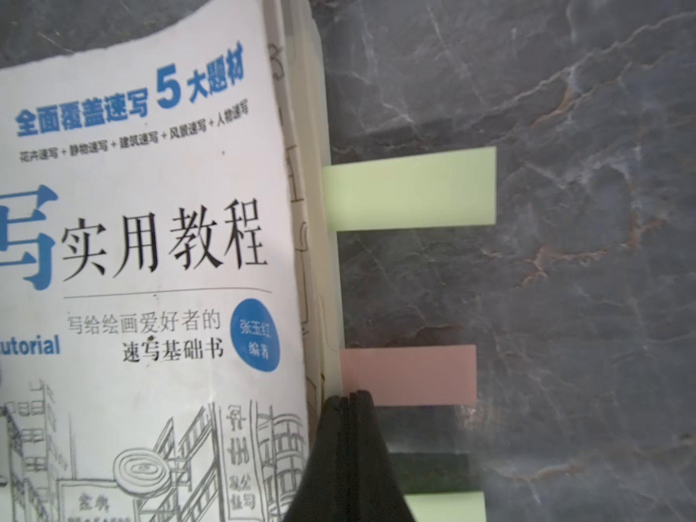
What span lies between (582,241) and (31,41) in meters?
0.226

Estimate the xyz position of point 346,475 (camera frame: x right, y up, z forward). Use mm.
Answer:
(0, -47, 70)

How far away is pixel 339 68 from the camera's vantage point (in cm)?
10.5

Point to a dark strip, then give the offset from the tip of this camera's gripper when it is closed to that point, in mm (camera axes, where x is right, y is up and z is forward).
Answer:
(433, 471), offset (31, -24, 14)

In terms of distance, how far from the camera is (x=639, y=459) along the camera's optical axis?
0.330ft

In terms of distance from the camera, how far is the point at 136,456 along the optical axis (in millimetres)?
108

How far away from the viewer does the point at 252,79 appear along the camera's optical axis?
90 mm

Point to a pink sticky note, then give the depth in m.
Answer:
[410, 374], 0.101 m

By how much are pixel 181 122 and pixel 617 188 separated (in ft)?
0.488

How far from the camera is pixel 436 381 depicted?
0.101m

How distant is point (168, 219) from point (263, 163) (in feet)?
0.132

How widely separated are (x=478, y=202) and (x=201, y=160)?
0.091 m

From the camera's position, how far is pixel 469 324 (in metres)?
0.106

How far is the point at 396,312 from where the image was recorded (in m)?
0.109

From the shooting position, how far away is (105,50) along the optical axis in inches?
4.25

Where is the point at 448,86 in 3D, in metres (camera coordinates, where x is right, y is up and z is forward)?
(0.035, 0.057, 0.102)
